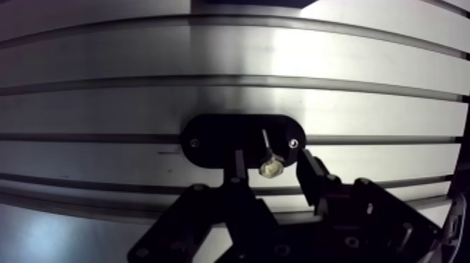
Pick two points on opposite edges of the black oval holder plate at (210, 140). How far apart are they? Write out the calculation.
Real size ≈ 10.5 cm
Edge pixels: (180, 141), (305, 141)
Apparent size = 305 − 180 = 125 px
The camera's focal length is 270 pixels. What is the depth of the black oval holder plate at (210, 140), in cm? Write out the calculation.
Depth = focal length × real size / apparent size = 270 × 10.5 / 125 = 22.7 cm
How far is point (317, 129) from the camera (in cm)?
22.6
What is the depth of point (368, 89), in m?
0.222
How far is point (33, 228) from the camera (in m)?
0.242
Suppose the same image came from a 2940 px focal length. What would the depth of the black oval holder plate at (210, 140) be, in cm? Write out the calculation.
Depth = focal length × real size / apparent size = 2940 × 10.5 / 125 = 247.0 cm
